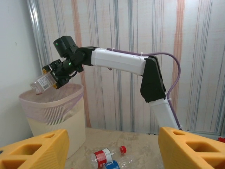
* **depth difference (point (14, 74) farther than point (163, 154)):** 667 mm
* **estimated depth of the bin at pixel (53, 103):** 506 mm
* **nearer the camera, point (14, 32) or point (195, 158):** point (195, 158)
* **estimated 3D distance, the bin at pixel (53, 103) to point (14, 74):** 422 mm
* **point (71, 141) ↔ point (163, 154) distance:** 618 mm
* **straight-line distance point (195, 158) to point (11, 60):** 898 mm
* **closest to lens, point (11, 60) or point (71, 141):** point (71, 141)
